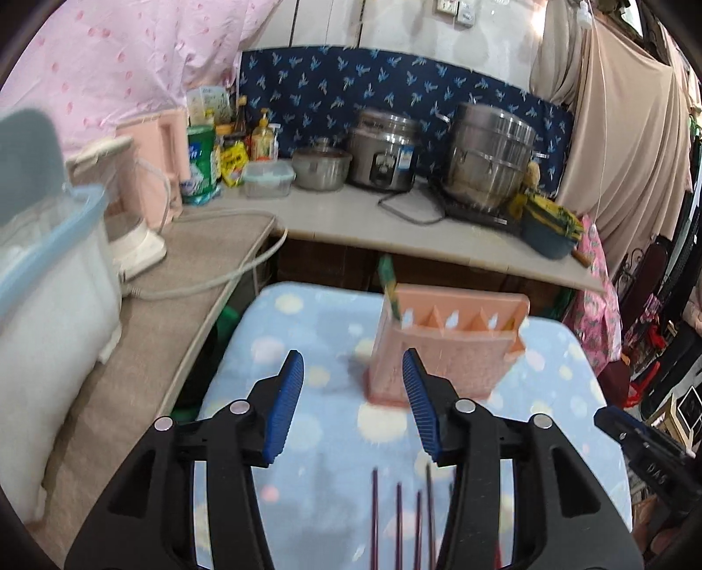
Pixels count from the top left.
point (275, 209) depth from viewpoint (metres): 0.642
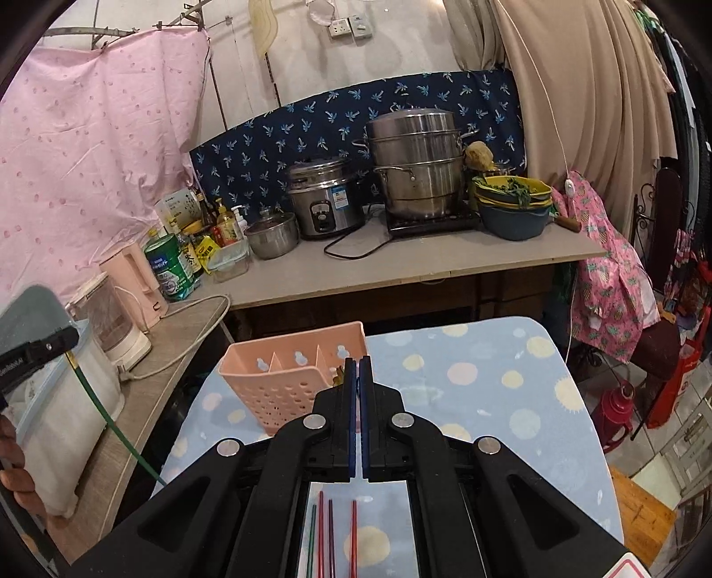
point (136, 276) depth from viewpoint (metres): 0.572
